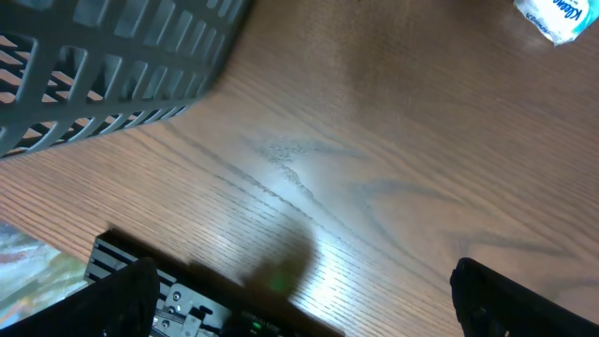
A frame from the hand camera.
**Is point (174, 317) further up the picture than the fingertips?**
no

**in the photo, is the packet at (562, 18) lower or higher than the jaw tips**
higher

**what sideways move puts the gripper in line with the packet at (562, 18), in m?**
right 0.202 m

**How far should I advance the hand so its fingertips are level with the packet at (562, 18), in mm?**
189 mm

